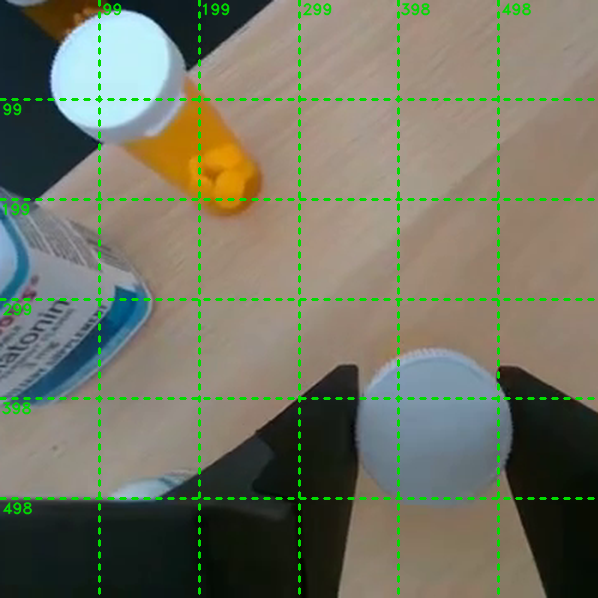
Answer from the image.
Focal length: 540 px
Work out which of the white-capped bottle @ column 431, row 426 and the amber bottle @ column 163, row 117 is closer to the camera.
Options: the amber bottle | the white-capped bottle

the white-capped bottle

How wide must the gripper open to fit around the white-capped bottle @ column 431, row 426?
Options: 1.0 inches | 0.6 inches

1.0 inches

